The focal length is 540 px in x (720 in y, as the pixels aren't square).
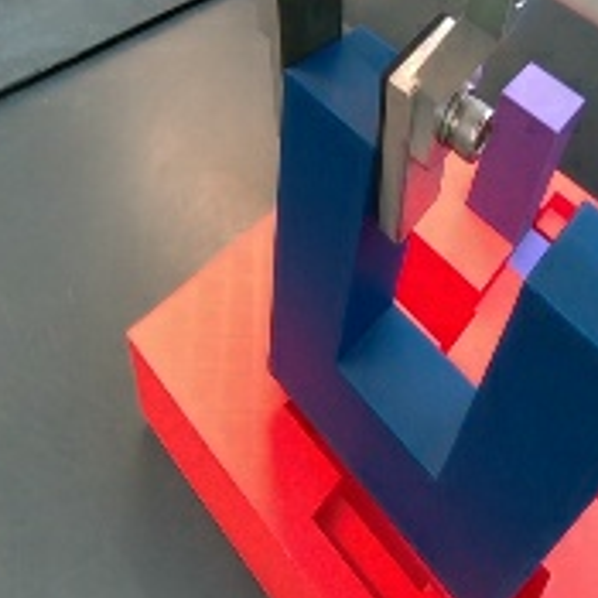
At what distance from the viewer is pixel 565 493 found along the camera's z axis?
0.375 feet

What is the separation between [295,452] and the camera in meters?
0.21

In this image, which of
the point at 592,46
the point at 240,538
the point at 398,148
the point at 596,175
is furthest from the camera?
the point at 596,175

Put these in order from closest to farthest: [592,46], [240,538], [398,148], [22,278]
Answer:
1. [398,148]
2. [240,538]
3. [22,278]
4. [592,46]

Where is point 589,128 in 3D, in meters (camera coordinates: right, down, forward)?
(0.201, -0.089, 0.353)

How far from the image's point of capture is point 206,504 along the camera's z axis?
0.24 meters

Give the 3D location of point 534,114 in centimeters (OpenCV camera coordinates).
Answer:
(10.7, -6.3, 23.3)

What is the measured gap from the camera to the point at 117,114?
0.37 m

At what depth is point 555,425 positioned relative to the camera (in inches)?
4.35

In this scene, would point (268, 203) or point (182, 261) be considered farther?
point (268, 203)

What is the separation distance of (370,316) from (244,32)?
32.3 cm

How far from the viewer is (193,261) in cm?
31.6

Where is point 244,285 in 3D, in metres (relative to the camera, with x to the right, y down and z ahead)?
(-0.024, -0.005, 0.242)

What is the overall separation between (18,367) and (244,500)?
0.14 meters

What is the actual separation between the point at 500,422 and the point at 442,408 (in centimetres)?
4.0

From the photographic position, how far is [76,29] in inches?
15.47

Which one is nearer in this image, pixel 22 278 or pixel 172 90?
pixel 22 278

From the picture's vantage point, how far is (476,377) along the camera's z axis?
0.23 m

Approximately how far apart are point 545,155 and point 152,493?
8.42 inches

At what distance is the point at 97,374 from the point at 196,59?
0.22 meters

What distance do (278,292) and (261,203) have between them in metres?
0.18

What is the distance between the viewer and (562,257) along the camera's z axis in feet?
0.36

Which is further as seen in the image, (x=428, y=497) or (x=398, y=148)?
(x=428, y=497)
